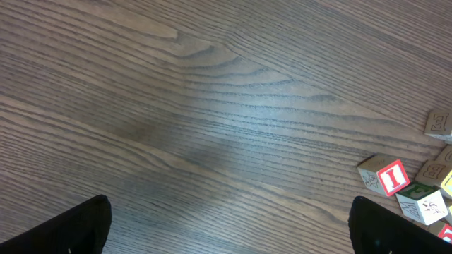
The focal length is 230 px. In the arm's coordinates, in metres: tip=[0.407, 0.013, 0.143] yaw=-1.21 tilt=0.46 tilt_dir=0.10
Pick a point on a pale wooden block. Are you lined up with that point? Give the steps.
Pale wooden block: pixel (419, 197)
Where the gripper would land: (207, 158)
Gap right in the picture ≈ 0.228 m
Gap up in the picture ≈ -0.040 m
Picture right, in the arm's axes = (cos(yaw), sin(yaw)) = (cos(-1.21), sin(-1.21)) = (0.353, -0.936)
Picture up, in the arm's axes = (-sin(yaw), cos(yaw)) = (0.936, 0.353)
Move = gap right × picture right + gap up × picture up = 0.228 × (0.353, -0.936) + (-0.040) × (0.936, 0.353) = (0.043, -0.228) m
New position = tip + move = (0.407, 0.013) + (0.043, -0.228) = (0.450, -0.215) m
Distance to move = √(0.043² + (-0.228)²) = 0.232 m
Lined up (within 0.02 m)? 0.232 ≥ 0.02, so no
